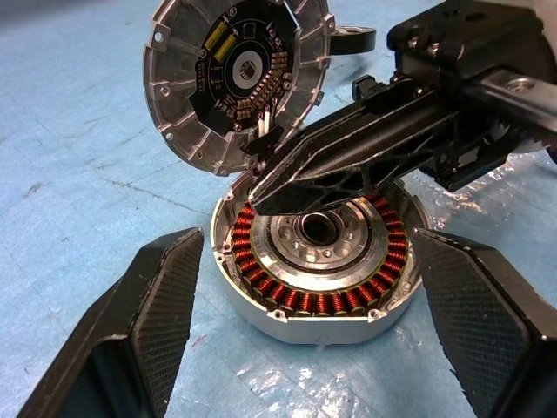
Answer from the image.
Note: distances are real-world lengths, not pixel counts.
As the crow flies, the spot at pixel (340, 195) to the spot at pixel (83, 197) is 0.155 m.
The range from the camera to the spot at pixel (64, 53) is 0.325 m.
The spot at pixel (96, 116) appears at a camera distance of 0.253 m.
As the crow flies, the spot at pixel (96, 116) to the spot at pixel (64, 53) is 0.129 m.
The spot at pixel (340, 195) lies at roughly 0.121 m from the camera.
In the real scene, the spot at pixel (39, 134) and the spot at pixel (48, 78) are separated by 0.086 m, point to point.
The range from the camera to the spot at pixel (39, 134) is 0.239 m.
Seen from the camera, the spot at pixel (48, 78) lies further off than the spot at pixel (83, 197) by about 0.094 m.
